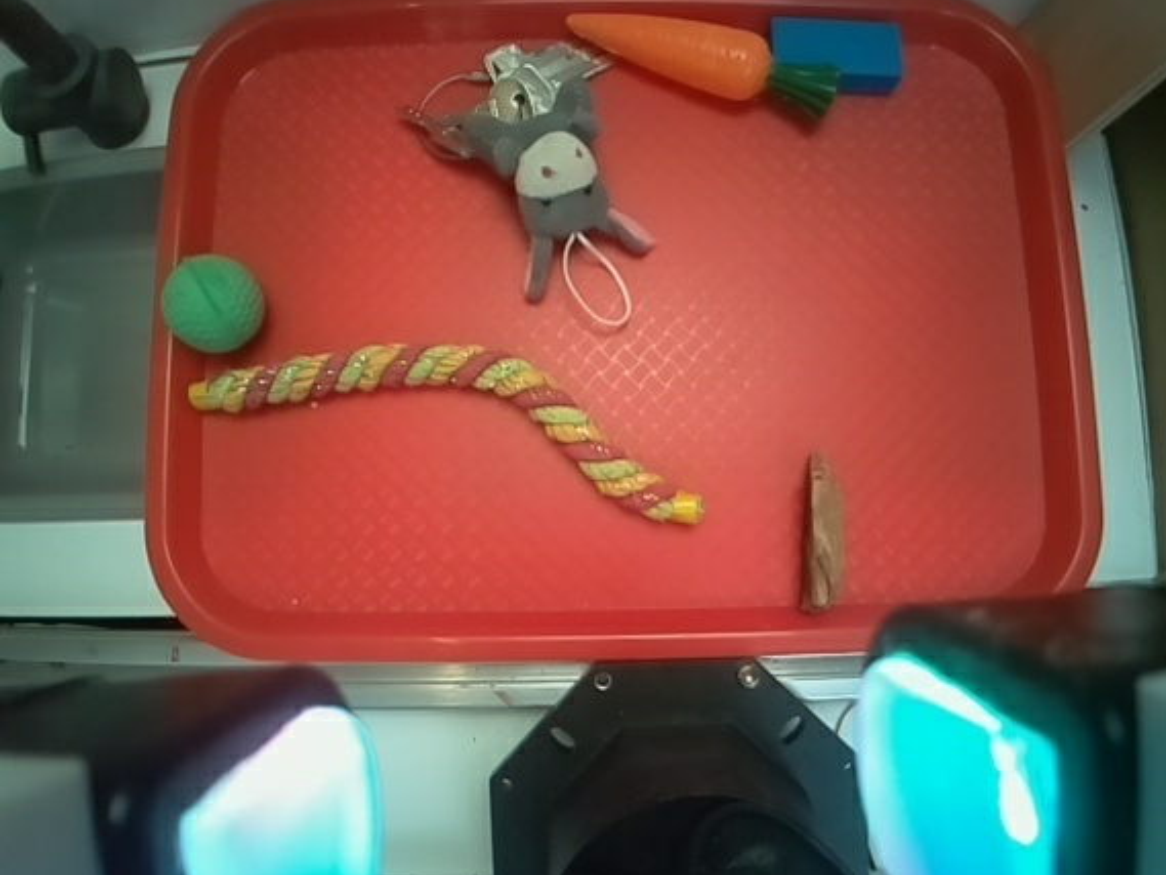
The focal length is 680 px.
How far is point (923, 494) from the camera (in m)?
0.294
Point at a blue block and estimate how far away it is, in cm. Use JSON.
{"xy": [837, 56], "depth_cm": 29.9}
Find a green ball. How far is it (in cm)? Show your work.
Position in the image: (214, 302)
Edge pixels: (162, 304), (263, 304)
Apparent size = 263 − 162 = 101 px
True size ≈ 3.9 cm
Depth = focal length × true size ÷ apparent size = 680 × 3.9 ÷ 101 = 26.3 cm
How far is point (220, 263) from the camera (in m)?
0.268
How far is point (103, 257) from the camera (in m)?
0.314
